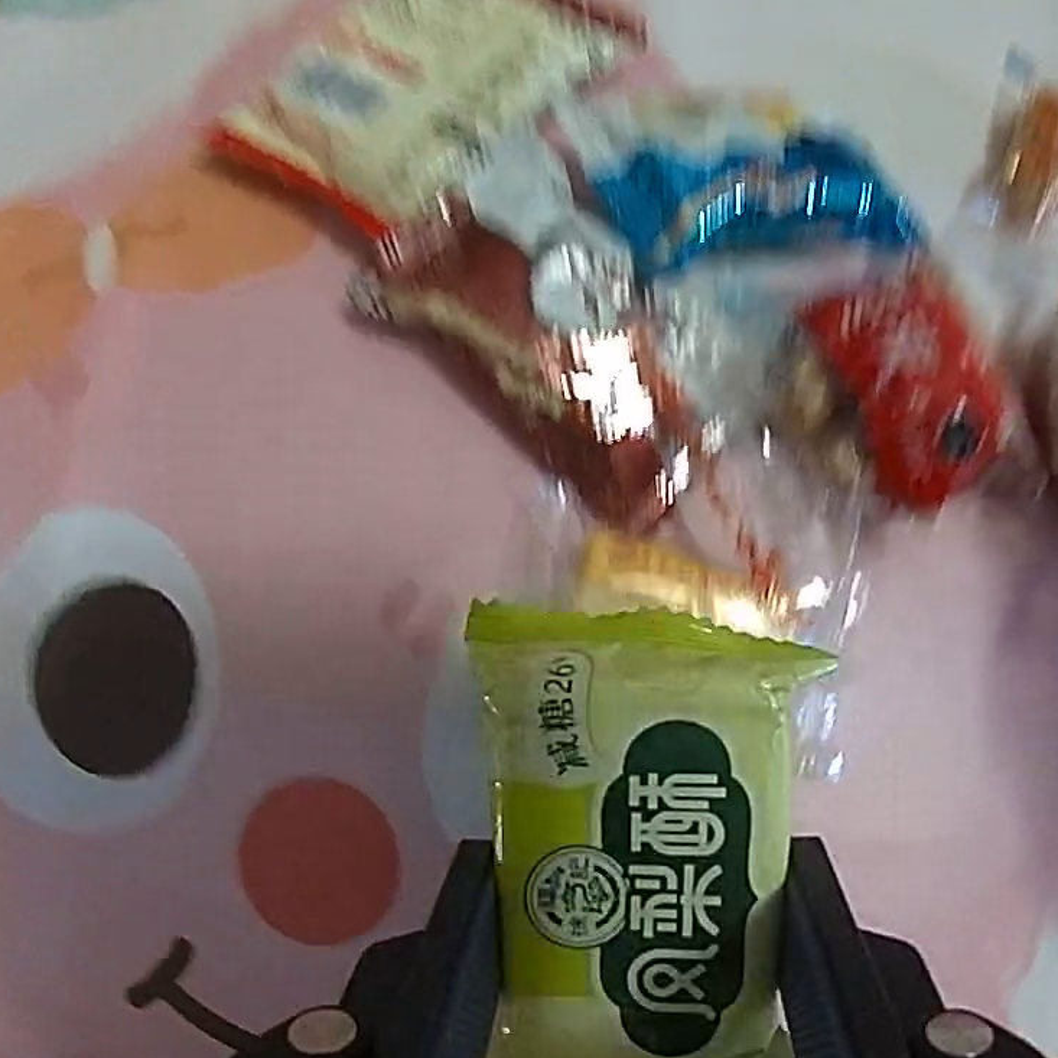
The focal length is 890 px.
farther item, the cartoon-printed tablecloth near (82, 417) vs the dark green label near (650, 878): the cartoon-printed tablecloth
